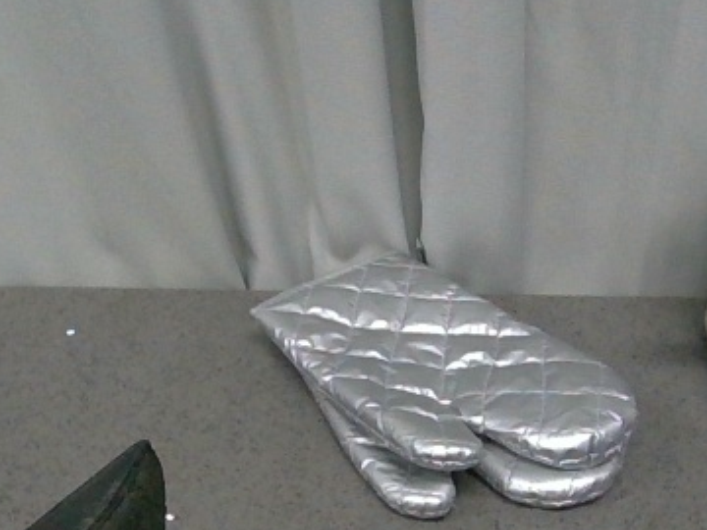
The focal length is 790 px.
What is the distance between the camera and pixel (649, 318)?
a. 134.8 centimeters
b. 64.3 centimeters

b

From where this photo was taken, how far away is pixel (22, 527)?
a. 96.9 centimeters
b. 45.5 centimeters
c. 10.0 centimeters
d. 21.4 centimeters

b

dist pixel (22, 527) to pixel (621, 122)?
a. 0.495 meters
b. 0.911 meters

a

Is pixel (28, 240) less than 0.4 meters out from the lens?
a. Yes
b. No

b

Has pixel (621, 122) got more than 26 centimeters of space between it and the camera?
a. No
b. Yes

b

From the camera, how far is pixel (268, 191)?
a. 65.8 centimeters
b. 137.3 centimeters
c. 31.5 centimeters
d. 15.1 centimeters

a

